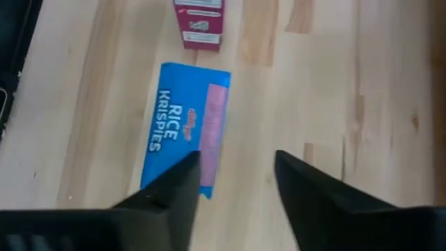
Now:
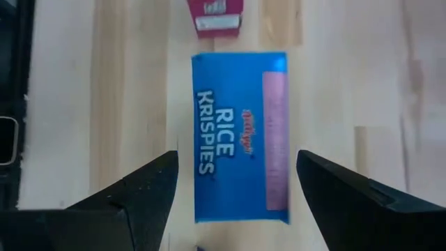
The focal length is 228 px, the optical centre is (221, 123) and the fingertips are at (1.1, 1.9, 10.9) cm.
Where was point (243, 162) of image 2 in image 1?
[181, 145]
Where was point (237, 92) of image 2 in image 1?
[188, 95]
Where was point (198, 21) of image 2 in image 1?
[185, 34]
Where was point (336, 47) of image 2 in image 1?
[300, 73]
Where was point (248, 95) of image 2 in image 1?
[195, 99]
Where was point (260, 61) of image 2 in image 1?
[209, 76]
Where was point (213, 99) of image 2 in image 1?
[170, 97]
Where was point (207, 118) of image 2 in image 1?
[162, 110]
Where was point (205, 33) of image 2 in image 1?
[191, 44]
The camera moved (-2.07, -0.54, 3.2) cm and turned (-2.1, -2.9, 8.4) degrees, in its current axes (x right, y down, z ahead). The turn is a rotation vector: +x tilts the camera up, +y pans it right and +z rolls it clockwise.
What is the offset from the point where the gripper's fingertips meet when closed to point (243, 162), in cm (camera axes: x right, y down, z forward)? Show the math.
Match in image 1: (181, 145)
Lens distortion: small
Without the rotation = (181, 145) rotated by (2.1, 2.9, -8.4) degrees = (196, 141)
Parallax in x = 196 - 243 = -47 px
Pixels from centre = 196 - 221 = -25 px
Depth = (focal length * move right - pixels from centre * move ahead) / parallax = (228 * (-2.07) - (-25) * 3.2) / (-47) = (-471.96 - (-80)) / (-47) = -391.96 / (-47) = 8.3 cm
Right of the camera = (x - centre x) * depth / focal length = (243 - 221) * 8.3 / 228 = 0.8 cm
Down from the camera = (y - centre y) * depth / focal length = (162 - 123) * 8.3 / 228 = 1.4 cm
From the fingertips = (right, down, depth) - fingertips = (0.8, 1.4, 8.3) - (1.1, 1.9, 10.9) = (-0.3, -0.5, -2.6) cm
Would the fingertips close on that exact spot? maybe
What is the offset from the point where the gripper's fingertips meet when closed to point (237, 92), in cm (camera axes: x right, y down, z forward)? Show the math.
Match in image 1: (188, 95)
Lens distortion: small
Without the rotation = (188, 95) rotated by (2.1, 2.9, -8.4) degrees = (195, 91)
Parallax in x = 195 - 237 = -42 px
Pixels from centre = 195 - 221 = -26 px
Depth = (focal length * move right - pixels from centre * move ahead) / parallax = (228 * (-2.07) - (-26) * 3.2) / (-42) = (-471.96 - (-83.2)) / (-42) = -388.76 / (-42) = 9.3 cm
Right of the camera = (x - centre x) * depth / focal length = (237 - 221) * 9.3 / 228 = 0.7 cm
Down from the camera = (y - centre y) * depth / focal length = (92 - 123) * 9.3 / 228 = -1.3 cm
From the fingertips = (right, down, depth) - fingertips = (0.7, -1.3, 9.3) - (1.1, 1.9, 10.9) = (-0.4, -3.2, -1.6) cm
Would the fingertips close on that exact spot? no
